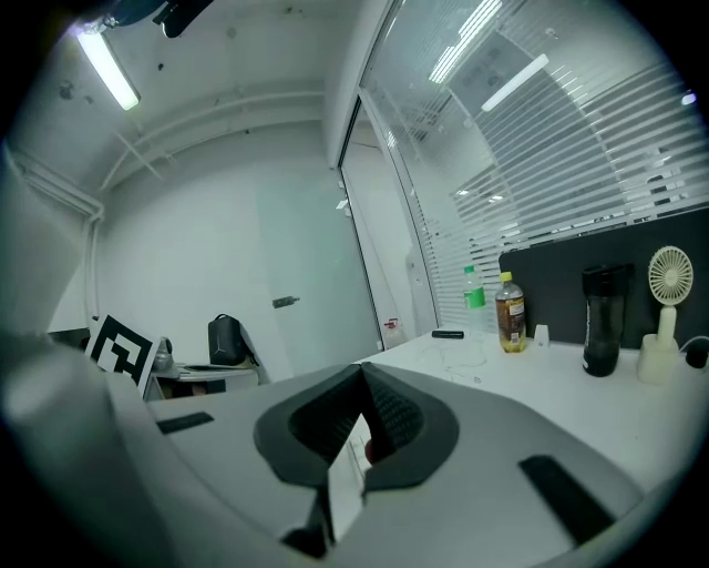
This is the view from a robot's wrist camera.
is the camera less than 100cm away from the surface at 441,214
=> yes
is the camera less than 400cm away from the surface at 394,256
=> yes
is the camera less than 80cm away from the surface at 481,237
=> yes
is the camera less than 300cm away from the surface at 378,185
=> yes
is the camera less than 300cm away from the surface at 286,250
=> yes
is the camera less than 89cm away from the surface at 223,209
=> no
